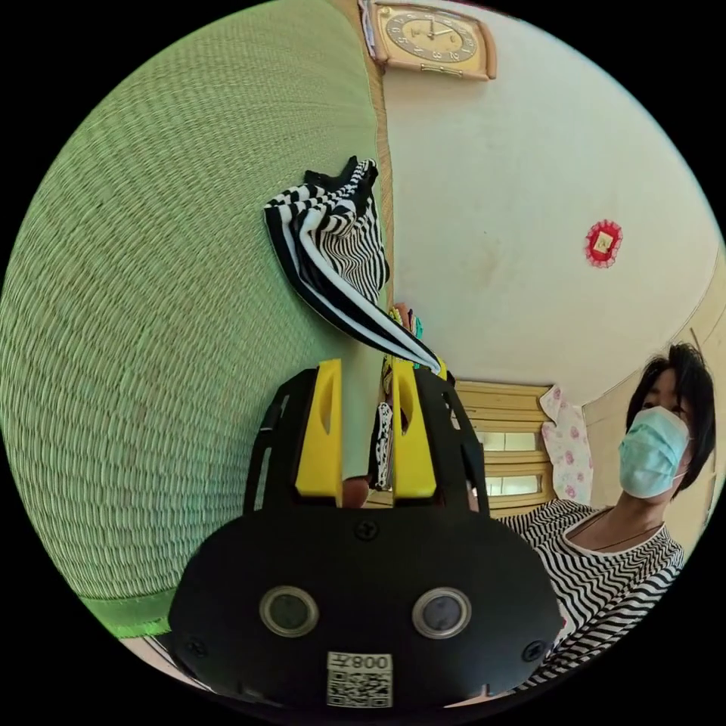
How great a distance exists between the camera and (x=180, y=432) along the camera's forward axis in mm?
66

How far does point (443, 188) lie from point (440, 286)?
478 millimetres

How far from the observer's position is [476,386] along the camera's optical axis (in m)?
1.647

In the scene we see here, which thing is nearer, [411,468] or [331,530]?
[331,530]

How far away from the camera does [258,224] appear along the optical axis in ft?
0.324

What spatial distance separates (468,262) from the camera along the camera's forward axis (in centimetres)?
81.9

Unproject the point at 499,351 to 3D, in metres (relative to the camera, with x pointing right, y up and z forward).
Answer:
(0.918, 0.132, 1.317)

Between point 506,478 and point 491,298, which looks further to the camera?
point 506,478

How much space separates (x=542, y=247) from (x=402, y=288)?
2.314 feet

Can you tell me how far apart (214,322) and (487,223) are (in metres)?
0.943

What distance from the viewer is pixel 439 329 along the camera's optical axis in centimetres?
126.0

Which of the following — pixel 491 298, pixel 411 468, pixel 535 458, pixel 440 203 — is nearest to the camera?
pixel 411 468

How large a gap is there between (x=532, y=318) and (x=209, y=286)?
1392 millimetres

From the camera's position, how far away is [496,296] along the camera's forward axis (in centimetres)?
94.3

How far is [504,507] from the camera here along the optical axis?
1.219m

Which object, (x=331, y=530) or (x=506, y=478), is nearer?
(x=331, y=530)

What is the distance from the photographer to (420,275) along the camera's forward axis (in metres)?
0.942

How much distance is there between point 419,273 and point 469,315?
0.400m

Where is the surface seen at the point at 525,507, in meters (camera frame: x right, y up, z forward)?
(1.240, -1.069, 1.177)

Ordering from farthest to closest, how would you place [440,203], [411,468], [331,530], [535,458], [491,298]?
[535,458] > [491,298] > [440,203] > [411,468] > [331,530]

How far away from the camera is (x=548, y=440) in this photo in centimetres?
130.4

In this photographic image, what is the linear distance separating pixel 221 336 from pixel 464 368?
1.732m

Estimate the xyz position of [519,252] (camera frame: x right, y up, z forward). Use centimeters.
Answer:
(65.6, 50.4, 69.5)
